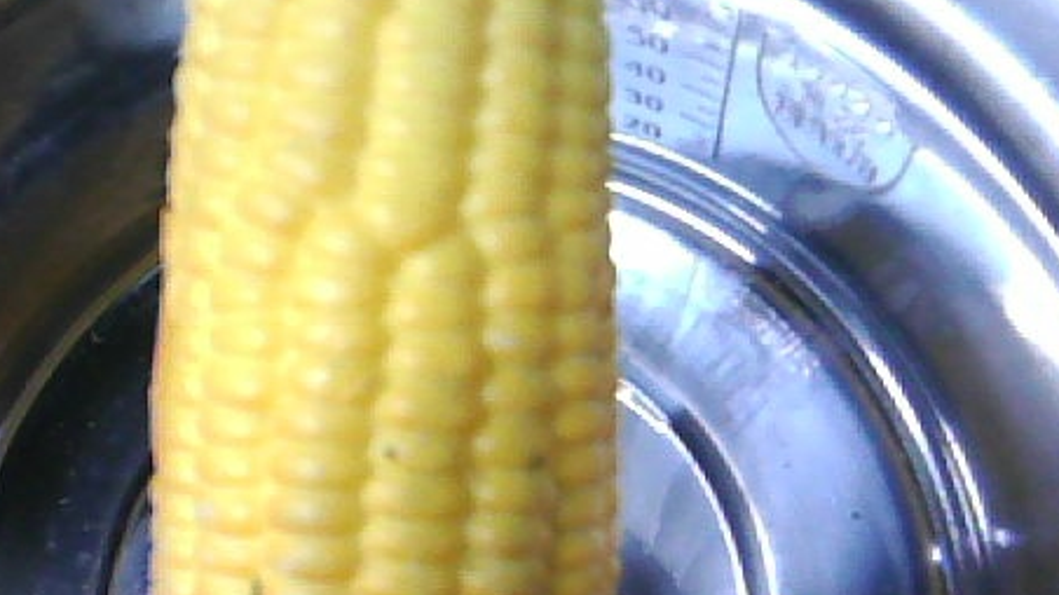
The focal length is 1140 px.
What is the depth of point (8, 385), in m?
0.213
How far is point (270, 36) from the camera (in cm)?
9.0
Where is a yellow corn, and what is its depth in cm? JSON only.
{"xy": [376, 472], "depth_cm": 8.6}
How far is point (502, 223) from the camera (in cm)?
8.8
